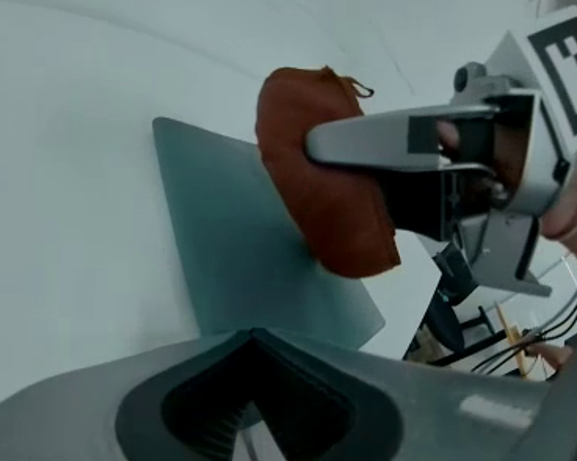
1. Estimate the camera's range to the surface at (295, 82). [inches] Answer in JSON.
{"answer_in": 5.5}
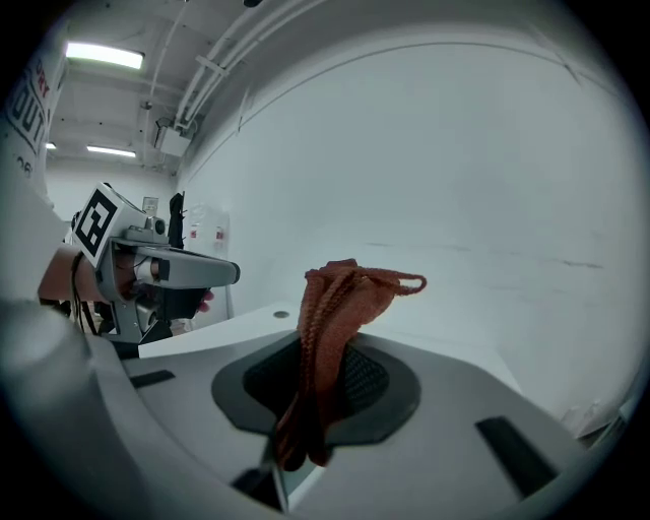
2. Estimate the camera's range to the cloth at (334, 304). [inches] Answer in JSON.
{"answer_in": 3.5}
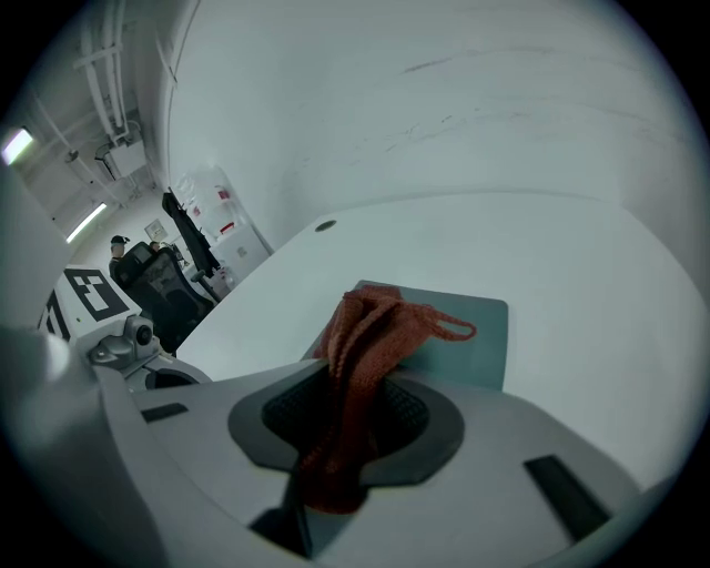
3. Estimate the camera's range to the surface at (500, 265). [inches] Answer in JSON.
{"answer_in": 6.0}
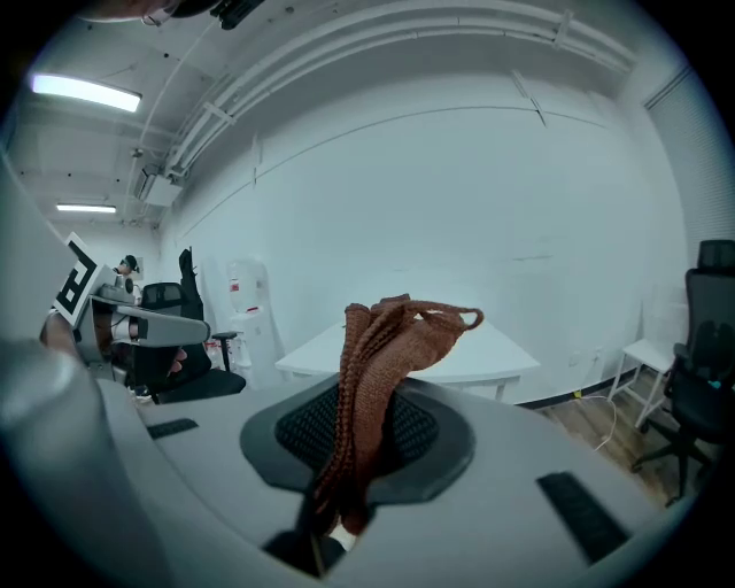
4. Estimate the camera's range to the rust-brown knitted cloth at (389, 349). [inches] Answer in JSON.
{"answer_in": 3.3}
